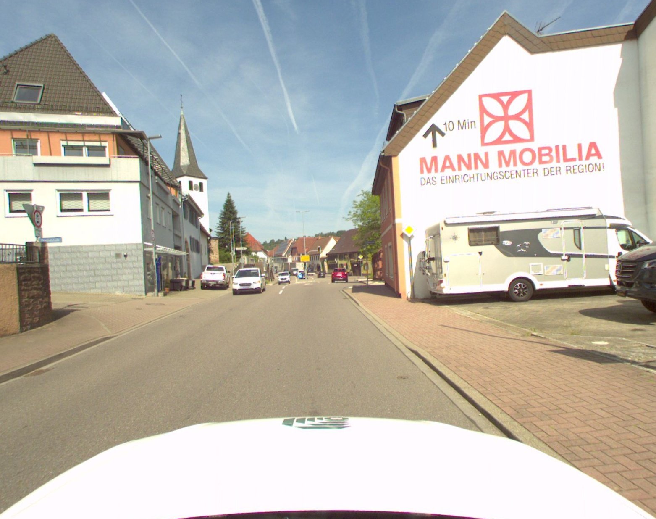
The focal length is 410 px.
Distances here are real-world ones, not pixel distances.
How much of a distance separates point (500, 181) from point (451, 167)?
1.94 metres

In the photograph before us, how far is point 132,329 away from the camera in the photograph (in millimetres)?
11280

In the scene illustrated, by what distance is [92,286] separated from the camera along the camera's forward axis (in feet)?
64.2

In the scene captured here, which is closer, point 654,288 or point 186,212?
point 654,288

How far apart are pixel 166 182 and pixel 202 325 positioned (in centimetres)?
2027

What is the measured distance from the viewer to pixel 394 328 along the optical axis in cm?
940

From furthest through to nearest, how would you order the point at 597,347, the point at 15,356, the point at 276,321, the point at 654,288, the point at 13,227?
the point at 13,227
the point at 276,321
the point at 654,288
the point at 15,356
the point at 597,347

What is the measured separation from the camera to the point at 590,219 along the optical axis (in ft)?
43.5

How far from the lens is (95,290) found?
19.6 meters

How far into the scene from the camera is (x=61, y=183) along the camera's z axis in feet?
63.1

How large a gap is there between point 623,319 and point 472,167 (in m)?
8.98

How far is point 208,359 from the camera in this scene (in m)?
6.71

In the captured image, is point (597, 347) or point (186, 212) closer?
point (597, 347)

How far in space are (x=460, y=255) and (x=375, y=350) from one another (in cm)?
738

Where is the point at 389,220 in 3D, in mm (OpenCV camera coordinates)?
(2750, -1719, 18503)

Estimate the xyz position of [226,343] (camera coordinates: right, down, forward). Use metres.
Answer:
(-2.07, 1.66, 8.10)

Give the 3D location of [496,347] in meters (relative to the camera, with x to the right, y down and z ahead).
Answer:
(2.60, 1.35, 6.44)

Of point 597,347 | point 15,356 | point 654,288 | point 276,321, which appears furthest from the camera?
point 276,321

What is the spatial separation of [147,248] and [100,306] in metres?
6.37

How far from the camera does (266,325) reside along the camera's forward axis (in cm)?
1045

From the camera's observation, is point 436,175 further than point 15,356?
Yes

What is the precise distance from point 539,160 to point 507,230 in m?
4.60

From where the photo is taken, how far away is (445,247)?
42.4 feet
